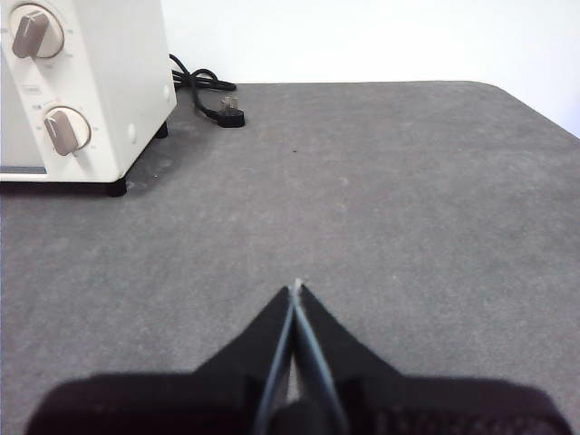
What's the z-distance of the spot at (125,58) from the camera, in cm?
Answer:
37.3 cm.
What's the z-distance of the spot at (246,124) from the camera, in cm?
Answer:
56.2 cm.
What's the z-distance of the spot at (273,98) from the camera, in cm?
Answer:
65.7 cm.
